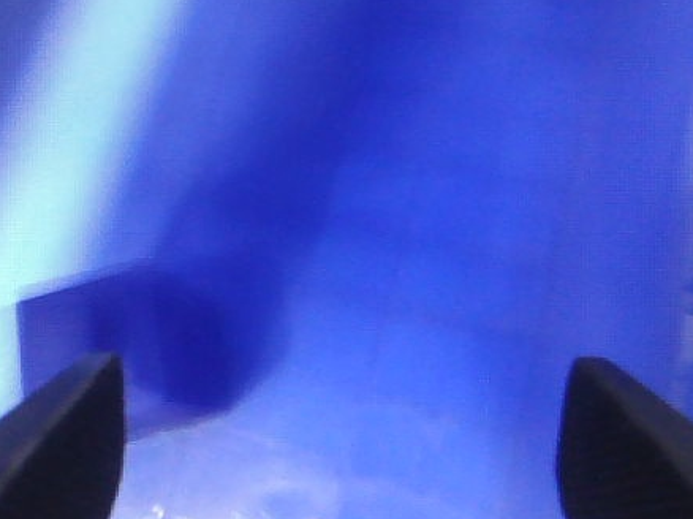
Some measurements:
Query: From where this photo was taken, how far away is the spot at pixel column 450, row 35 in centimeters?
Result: Around 33.9 cm.
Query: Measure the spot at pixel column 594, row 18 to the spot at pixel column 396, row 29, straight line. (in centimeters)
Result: That's roughly 8.4 cm.
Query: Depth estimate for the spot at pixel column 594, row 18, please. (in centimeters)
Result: Approximately 32.8 cm.
